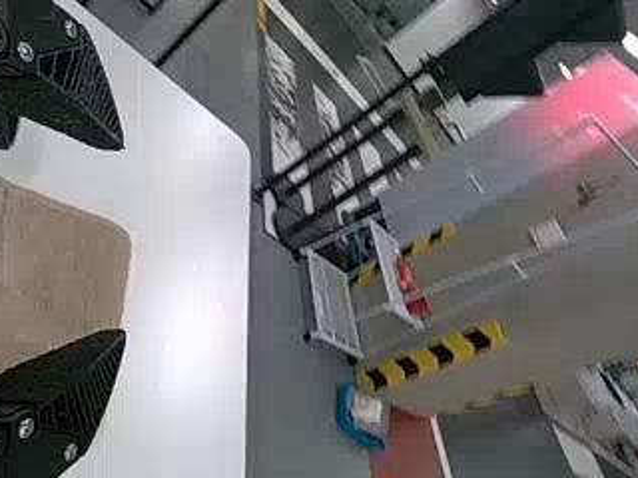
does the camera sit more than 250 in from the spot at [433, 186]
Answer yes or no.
no

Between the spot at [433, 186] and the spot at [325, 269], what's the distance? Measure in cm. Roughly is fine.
The distance is about 84 cm.

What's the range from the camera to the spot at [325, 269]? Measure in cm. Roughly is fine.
It's roughly 257 cm from the lens.

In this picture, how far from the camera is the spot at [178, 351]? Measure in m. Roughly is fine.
0.50 m from the camera.

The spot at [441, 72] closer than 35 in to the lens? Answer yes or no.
no

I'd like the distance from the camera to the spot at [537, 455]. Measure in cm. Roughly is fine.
Approximately 458 cm.

